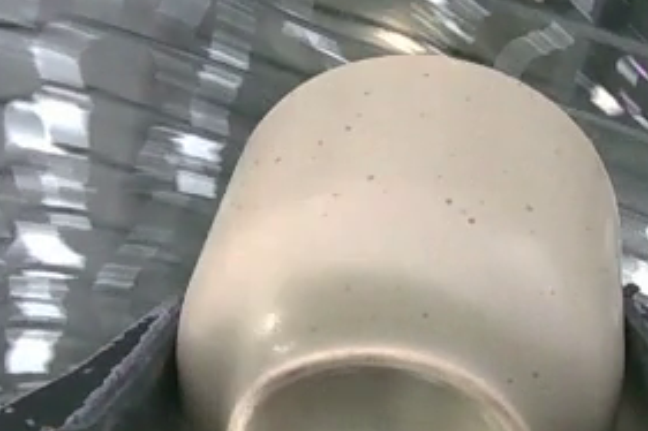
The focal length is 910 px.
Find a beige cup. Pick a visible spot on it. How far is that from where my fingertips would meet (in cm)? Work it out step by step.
Where the fingertips would meet: pixel (408, 321), depth ≈ 14.9 cm
Beige cup: pixel (402, 349), depth ≈ 10.6 cm
Forward = object depth - fingertip depth = 10.6 - 14.9 = -4.3 cm
Right of the fingertips ≈ 0.0 cm
Down from the fingertips ≈ -0.2 cm
Straight-line distance = sqrt(forward^2 + right^2 + down^2) = sqrt((-4.3)^2 + 0.0^2 + (-0.2)^2) = 4.3 cm
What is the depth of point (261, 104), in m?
0.36
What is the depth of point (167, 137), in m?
0.38
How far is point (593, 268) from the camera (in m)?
0.12
